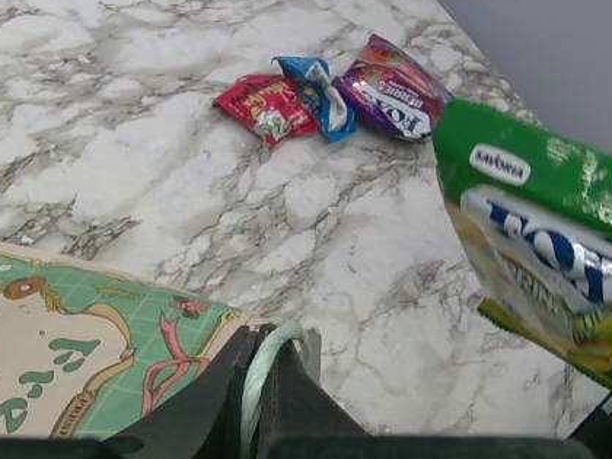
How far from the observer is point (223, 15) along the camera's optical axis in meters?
0.66

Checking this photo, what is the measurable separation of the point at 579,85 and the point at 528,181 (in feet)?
2.05

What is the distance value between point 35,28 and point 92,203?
202 mm

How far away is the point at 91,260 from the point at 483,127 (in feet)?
1.10

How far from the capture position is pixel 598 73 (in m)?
0.74

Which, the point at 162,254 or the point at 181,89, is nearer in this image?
the point at 162,254

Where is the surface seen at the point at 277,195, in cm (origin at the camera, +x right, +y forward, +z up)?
(-2.8, 55.6, 3.2)

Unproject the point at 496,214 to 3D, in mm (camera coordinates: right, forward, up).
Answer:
(77, 236, 6)

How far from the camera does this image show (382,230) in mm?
583

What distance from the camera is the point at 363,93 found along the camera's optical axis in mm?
616

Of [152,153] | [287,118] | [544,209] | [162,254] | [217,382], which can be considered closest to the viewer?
[217,382]

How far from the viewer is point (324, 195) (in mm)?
577

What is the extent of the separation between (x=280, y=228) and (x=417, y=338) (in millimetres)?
165

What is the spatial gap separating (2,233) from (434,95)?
0.47 m

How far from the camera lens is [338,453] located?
3.2cm

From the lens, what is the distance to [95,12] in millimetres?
588

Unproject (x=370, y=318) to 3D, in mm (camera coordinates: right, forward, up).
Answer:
(59, 525, -82)

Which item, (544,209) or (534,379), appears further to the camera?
(534,379)

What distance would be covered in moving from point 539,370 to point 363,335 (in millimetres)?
194

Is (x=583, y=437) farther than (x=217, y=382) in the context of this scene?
Yes

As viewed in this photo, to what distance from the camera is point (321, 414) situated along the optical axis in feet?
0.28

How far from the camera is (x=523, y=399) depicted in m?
0.54

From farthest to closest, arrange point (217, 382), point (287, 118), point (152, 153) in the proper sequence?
1. point (287, 118)
2. point (152, 153)
3. point (217, 382)
